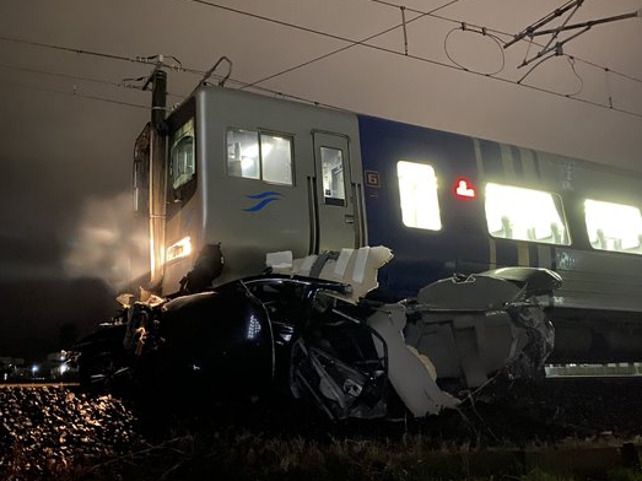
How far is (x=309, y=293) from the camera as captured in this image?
17.3 feet

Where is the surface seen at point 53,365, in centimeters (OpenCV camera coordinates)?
(-1540, 716, 3600)

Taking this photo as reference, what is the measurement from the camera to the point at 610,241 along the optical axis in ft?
32.7

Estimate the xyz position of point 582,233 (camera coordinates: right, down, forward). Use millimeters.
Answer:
(3886, -105, 9453)

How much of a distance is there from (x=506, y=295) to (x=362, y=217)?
5.77ft

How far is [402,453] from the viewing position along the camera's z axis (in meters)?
4.84

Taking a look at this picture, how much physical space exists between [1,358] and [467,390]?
111 feet

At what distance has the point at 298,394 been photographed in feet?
17.5

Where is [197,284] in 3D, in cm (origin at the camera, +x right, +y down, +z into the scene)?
(-118, 41, 597)

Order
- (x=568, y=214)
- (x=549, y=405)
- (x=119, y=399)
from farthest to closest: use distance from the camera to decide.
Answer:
(x=568, y=214) → (x=549, y=405) → (x=119, y=399)

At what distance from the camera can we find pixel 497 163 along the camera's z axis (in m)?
8.70

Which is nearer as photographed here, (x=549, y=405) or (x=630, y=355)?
(x=549, y=405)

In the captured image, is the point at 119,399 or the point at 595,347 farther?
the point at 595,347

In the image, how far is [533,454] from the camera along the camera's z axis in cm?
521

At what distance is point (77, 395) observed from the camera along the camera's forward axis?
4.94m

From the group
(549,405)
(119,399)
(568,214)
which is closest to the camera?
(119,399)

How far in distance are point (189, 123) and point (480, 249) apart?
396cm

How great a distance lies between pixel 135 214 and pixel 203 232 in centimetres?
229

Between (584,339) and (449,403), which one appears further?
(584,339)

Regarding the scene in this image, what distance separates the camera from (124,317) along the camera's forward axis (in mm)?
6274

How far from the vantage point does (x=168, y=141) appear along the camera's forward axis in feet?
24.6

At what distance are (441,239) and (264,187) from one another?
95.1 inches

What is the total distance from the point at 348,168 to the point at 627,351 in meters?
5.42
